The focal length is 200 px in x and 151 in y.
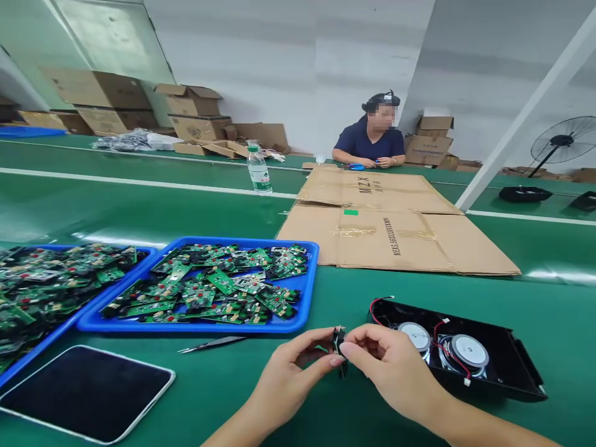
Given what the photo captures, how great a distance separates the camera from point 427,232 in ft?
1.78

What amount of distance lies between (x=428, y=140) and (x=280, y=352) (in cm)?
310.6

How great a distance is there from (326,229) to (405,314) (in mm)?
350

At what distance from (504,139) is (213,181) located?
1.76m

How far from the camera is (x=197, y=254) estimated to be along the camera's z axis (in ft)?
1.69

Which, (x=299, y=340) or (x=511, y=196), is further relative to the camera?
(x=511, y=196)

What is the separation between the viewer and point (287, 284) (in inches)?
16.70

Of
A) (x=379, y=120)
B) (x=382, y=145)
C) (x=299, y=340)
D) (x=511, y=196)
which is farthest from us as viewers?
(x=382, y=145)

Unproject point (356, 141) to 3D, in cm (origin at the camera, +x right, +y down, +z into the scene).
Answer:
(40.4, -76.0, 130.5)

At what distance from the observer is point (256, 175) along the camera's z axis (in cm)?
77.4

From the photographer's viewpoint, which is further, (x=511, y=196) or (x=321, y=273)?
(x=511, y=196)

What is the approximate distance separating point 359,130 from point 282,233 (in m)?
1.22

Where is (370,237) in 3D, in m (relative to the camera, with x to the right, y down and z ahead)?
(0.208, 0.053, 0.538)

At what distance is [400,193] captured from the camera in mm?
799

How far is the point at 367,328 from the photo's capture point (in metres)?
0.21

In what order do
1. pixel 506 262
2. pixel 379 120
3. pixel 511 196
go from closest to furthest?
pixel 506 262 → pixel 511 196 → pixel 379 120

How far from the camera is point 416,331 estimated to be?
26.5 centimetres

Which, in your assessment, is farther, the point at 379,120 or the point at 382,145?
the point at 382,145

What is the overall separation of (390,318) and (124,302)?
465 millimetres

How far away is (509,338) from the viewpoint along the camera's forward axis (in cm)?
22.4

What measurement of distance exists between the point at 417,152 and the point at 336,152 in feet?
6.45

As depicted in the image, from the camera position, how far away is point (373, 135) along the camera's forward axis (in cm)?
127.0

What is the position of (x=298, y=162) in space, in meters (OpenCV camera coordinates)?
(0.014, -0.509, 1.283)
